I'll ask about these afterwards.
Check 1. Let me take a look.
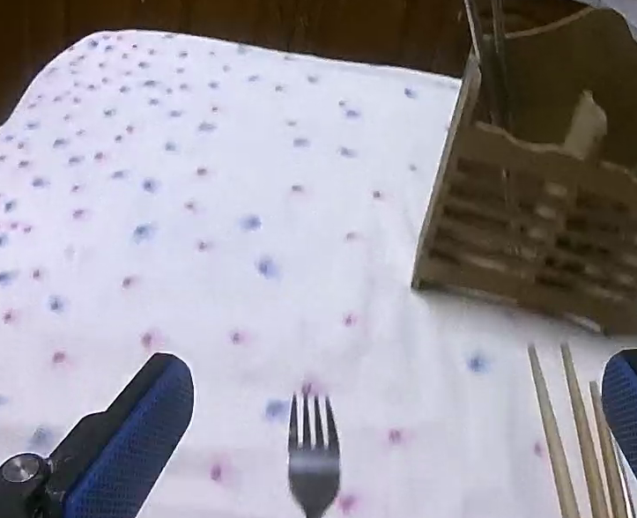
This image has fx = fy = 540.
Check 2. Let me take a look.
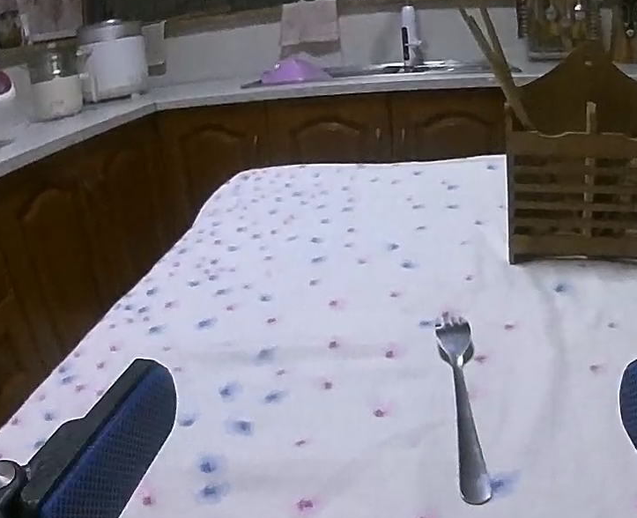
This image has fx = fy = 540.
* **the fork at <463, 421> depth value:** 28.1cm
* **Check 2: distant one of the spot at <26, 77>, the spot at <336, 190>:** the spot at <26, 77>
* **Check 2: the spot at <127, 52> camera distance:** 169.7cm
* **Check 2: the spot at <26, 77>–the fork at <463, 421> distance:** 168.2cm
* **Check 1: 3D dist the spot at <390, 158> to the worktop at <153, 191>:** 19.2cm
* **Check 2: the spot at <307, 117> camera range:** 146.9cm
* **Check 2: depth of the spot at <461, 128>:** 138.9cm
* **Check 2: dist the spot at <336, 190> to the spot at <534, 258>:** 30.2cm
